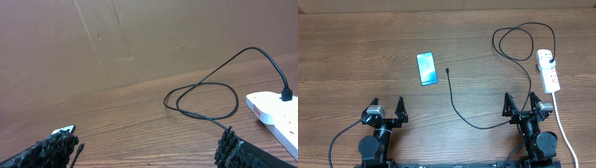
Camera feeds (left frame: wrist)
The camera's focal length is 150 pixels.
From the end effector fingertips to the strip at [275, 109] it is 271 mm.
